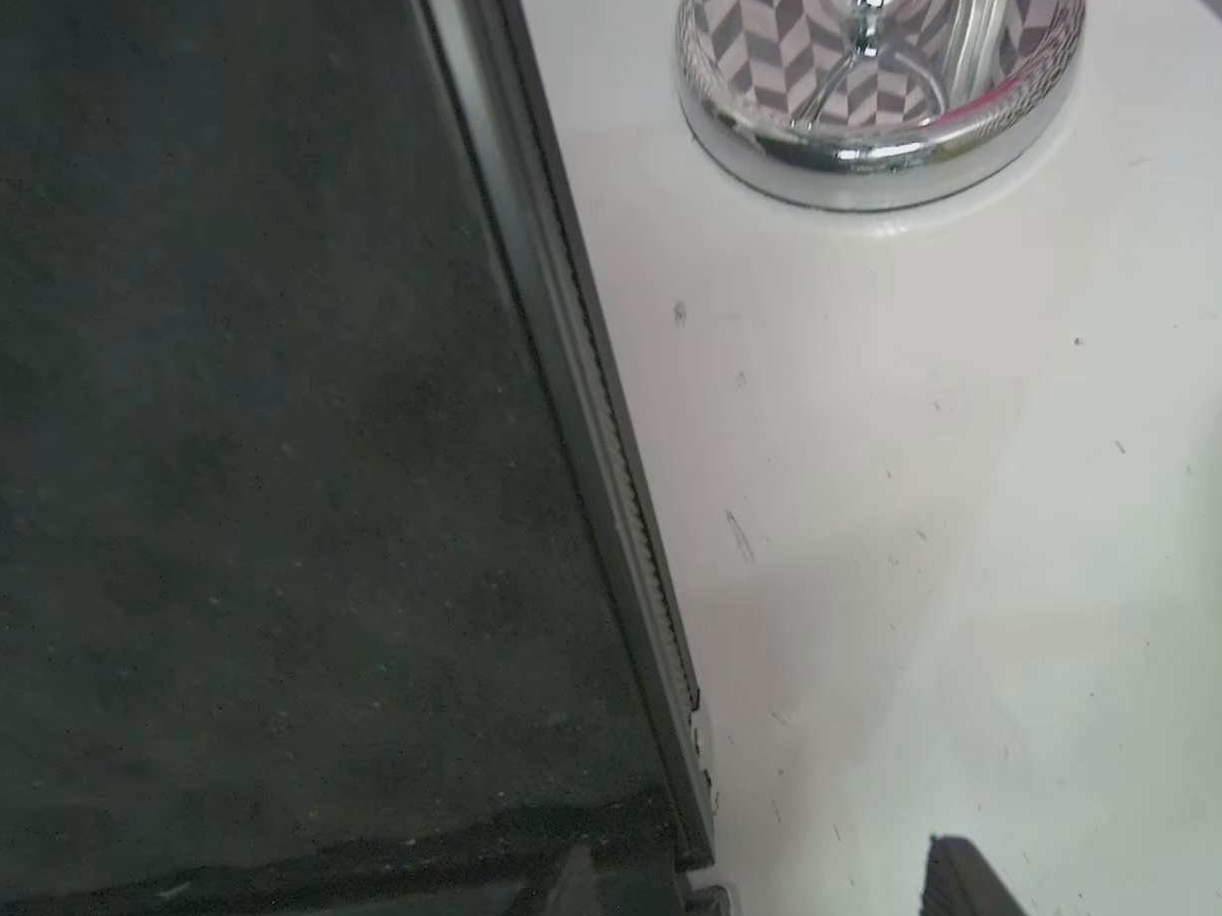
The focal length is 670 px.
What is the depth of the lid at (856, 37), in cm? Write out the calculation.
True size ≈ 14.9 cm
Edges: (677, 37), (1080, 37)
Size in pixels = 1080 - 677 = 403 px
Depth = focal length · true size / size in pixels = 670 · 14.9 / 403 = 24.8 cm
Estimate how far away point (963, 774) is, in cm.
16.9
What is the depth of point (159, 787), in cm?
12.4
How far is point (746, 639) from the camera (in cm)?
18.9
